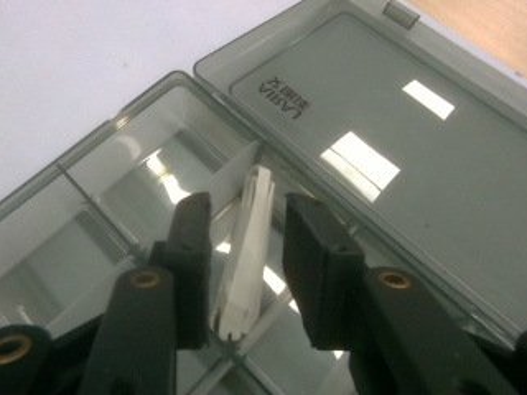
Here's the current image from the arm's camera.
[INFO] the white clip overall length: 2.7 in.
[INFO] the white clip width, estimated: 0.6 in.
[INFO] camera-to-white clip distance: 5.6 in.
